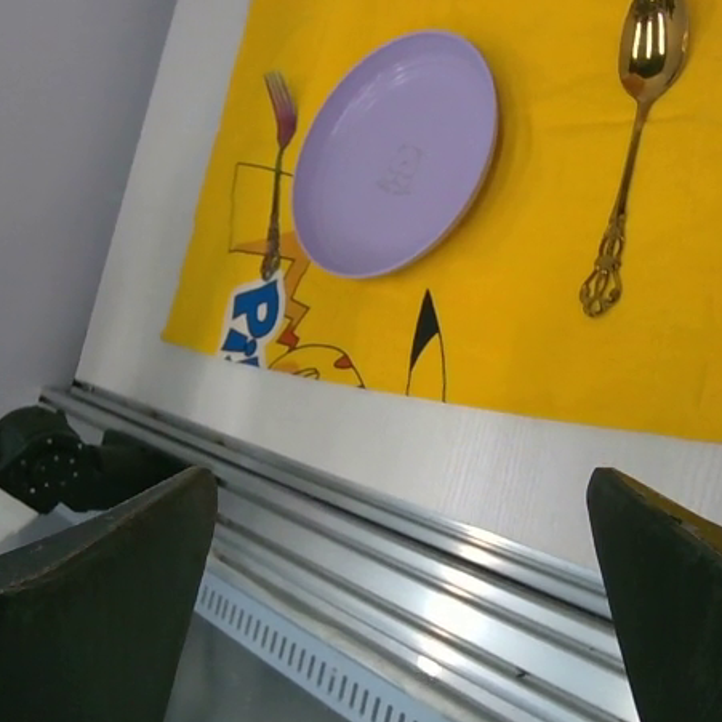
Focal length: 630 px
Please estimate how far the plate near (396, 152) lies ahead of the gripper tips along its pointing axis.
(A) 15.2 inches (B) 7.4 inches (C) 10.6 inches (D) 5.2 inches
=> (A)
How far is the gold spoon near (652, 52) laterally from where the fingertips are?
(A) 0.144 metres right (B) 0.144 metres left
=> (A)
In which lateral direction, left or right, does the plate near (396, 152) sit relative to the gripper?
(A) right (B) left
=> (B)
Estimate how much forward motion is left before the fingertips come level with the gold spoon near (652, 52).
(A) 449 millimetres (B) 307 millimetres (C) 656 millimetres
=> (B)
